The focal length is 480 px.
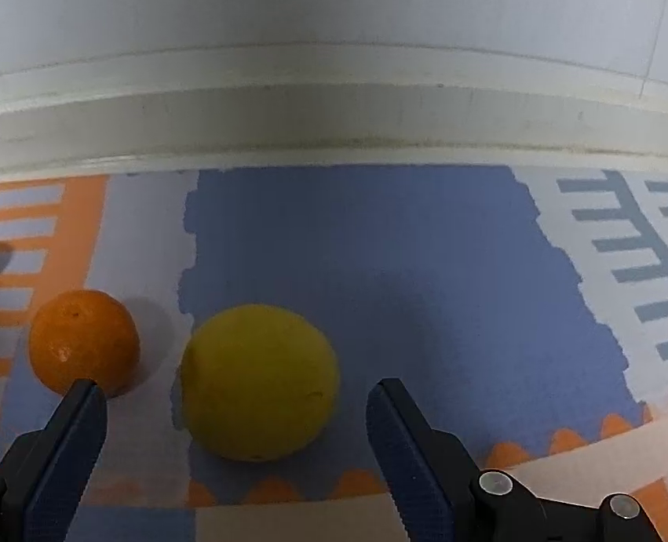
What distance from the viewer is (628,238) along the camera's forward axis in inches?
10.07

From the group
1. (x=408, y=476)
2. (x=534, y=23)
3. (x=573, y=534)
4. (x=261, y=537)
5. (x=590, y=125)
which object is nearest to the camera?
(x=573, y=534)

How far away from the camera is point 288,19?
0.800 ft

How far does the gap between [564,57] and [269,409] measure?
0.306 m

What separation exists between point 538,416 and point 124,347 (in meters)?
0.154

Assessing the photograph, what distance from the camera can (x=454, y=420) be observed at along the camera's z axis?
6.64 inches

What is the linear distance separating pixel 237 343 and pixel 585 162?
284 mm

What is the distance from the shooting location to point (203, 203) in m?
0.236

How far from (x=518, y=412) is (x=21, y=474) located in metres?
0.165

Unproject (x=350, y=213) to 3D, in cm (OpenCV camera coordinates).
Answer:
(0.9, -2.8, 24.1)

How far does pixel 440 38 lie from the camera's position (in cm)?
26.8

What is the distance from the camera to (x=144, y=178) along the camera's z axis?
0.243 metres

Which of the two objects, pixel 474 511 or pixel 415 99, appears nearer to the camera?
pixel 474 511

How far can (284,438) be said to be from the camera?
128 mm

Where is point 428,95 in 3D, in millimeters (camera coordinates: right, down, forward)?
(61, -105, 278)

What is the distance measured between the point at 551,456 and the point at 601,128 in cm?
26.3

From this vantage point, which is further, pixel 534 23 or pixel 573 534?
pixel 534 23

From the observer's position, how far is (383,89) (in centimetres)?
27.0

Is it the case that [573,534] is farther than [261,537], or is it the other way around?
[261,537]

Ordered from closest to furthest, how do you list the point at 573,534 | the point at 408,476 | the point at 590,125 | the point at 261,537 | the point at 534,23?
1. the point at 573,534
2. the point at 408,476
3. the point at 261,537
4. the point at 534,23
5. the point at 590,125

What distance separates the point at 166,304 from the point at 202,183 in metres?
0.080

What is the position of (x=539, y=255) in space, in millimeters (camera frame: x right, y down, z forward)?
(108, -7, 237)

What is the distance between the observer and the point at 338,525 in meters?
0.137
